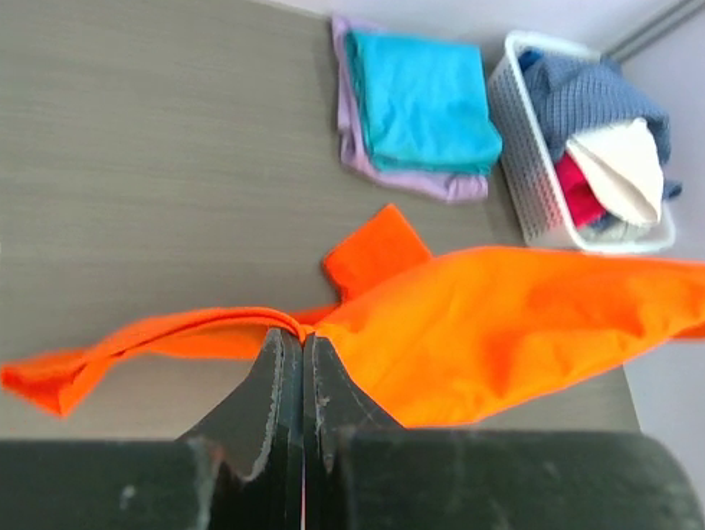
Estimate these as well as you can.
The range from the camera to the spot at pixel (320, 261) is 26.0 inches.
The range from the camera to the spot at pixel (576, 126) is 30.7 inches.
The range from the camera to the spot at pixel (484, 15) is 33.4 inches.
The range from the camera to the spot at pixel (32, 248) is 19.6 inches.
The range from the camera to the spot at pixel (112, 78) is 23.5 inches.
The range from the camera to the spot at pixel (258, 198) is 25.4 inches.
